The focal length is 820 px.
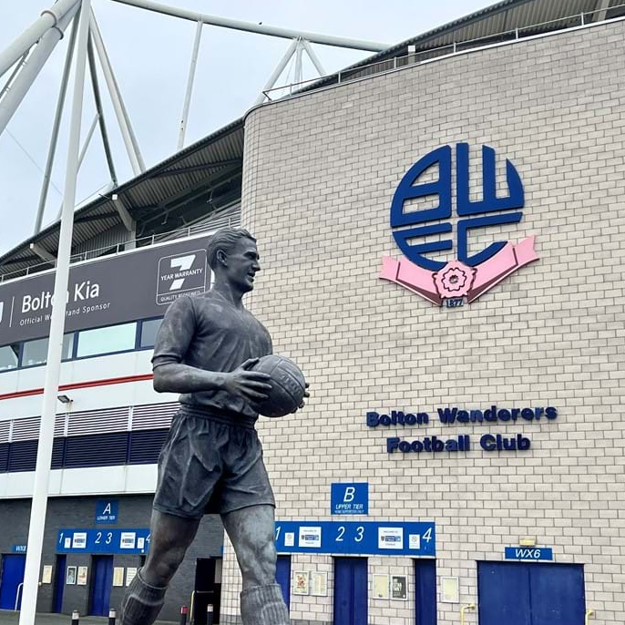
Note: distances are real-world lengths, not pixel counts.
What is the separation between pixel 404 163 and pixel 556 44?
15.6 ft

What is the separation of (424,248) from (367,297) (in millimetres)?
1976

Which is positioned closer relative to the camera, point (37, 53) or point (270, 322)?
point (270, 322)

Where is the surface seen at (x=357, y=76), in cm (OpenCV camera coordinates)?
(136, -724, 2567)

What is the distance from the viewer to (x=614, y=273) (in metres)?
19.6

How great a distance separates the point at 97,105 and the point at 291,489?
26428 millimetres

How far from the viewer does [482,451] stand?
19.9 m

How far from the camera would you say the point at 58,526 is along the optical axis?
28069mm

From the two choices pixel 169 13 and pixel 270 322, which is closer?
pixel 270 322

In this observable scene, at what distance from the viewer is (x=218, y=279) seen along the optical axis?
212 inches

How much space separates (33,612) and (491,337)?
43.9 feet

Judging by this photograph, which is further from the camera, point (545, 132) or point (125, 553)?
point (125, 553)

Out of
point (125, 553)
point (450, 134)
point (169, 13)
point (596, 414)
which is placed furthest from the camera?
point (169, 13)

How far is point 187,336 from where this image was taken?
196 inches

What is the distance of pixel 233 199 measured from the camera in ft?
109

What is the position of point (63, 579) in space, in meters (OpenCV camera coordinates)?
(-8.65, 9.29, 27.78)

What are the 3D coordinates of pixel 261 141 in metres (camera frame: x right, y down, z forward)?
(-1.56, -5.22, 25.34)

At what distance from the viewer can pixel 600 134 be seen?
2060cm

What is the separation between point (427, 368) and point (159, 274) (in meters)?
10.5

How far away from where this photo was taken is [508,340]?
20.2 meters

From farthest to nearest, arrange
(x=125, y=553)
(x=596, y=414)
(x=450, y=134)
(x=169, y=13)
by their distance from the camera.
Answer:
(x=169, y=13), (x=125, y=553), (x=450, y=134), (x=596, y=414)

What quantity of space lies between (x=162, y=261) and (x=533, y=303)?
12.6 metres

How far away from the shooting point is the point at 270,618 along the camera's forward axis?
4343 mm
